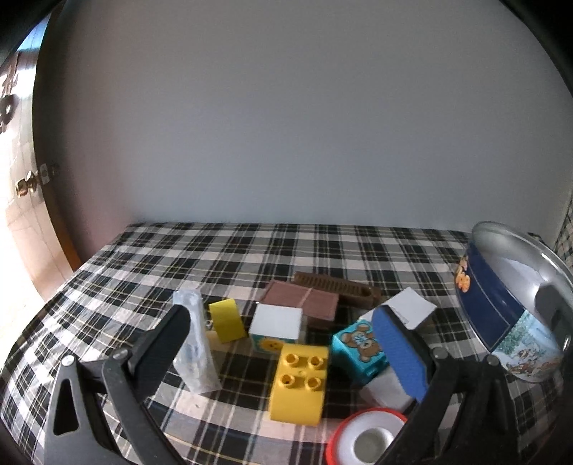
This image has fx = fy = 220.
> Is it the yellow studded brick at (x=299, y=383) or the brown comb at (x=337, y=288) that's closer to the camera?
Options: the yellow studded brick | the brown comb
the yellow studded brick
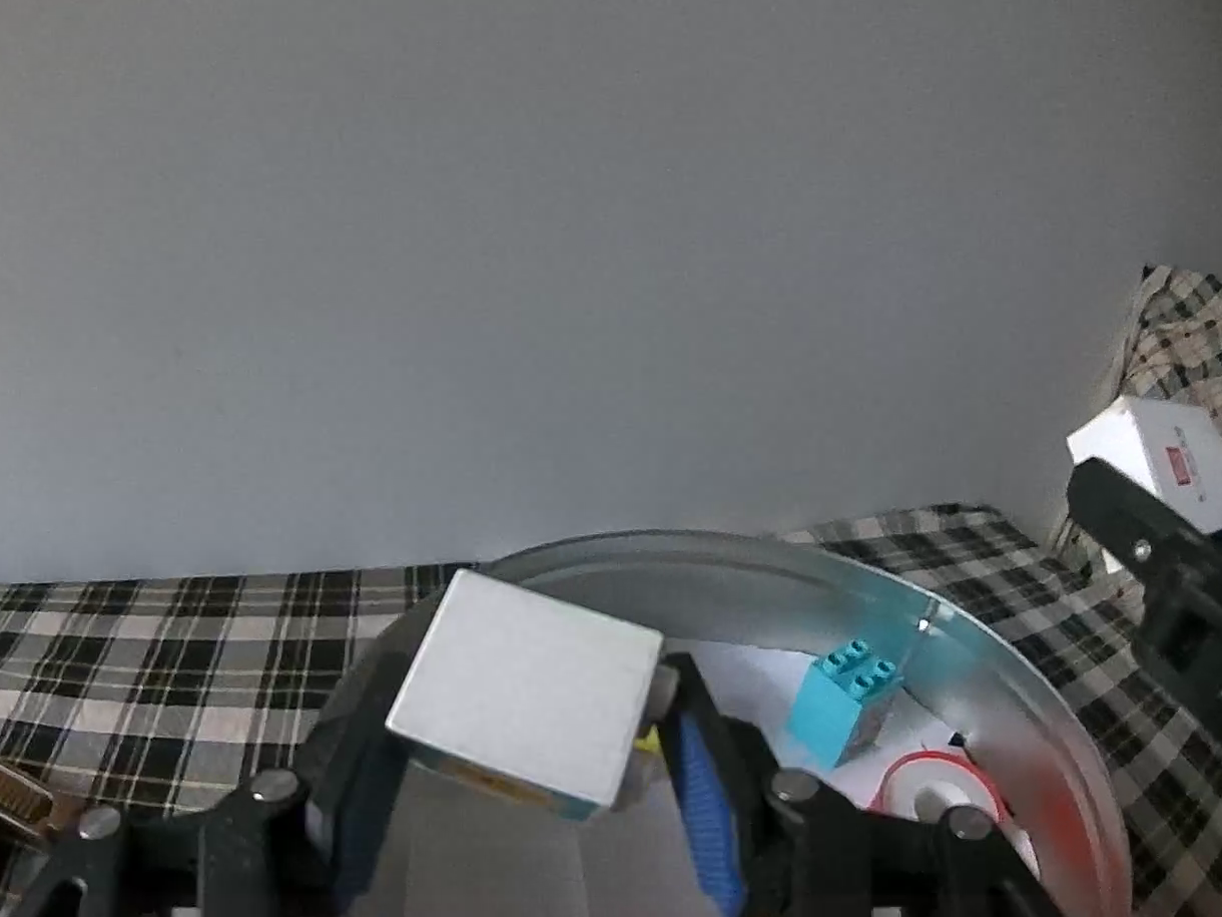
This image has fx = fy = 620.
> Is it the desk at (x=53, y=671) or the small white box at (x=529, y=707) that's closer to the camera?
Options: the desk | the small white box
the small white box
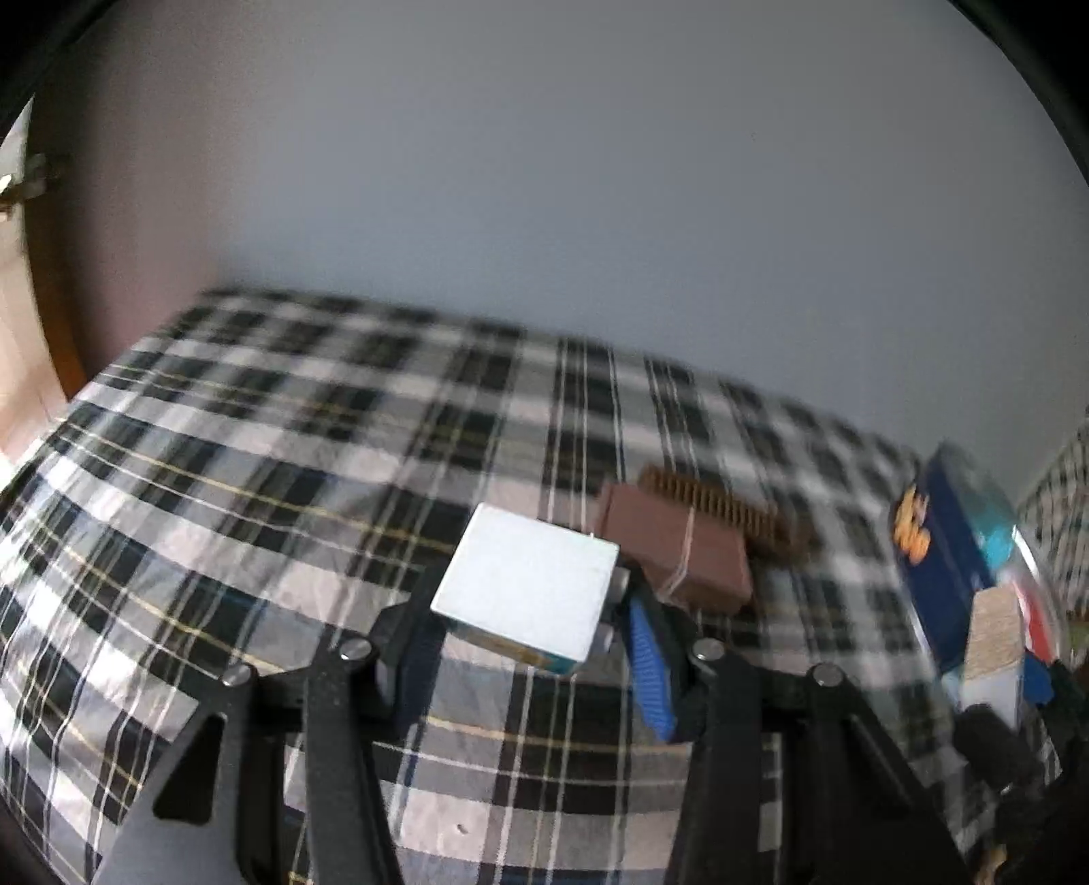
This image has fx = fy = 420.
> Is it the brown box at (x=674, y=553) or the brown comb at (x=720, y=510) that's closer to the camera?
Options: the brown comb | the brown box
the brown box
